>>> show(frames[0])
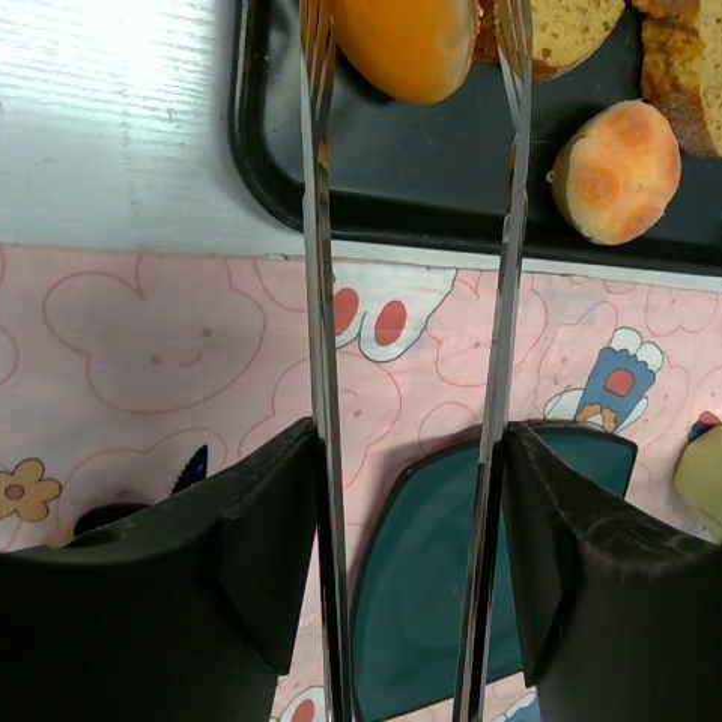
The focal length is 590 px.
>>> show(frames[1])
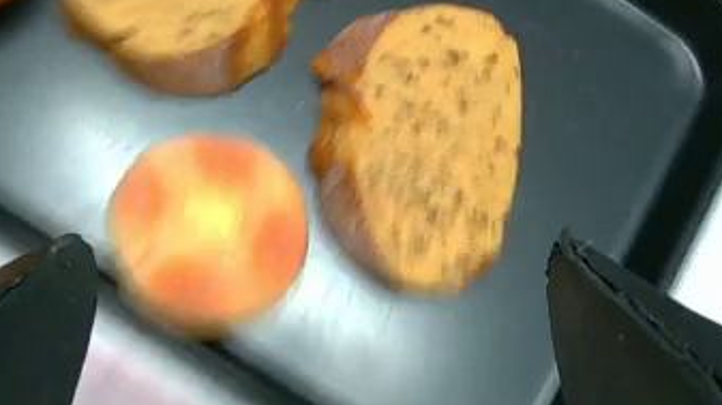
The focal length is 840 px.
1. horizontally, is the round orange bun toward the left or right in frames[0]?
right
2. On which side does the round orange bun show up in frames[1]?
left
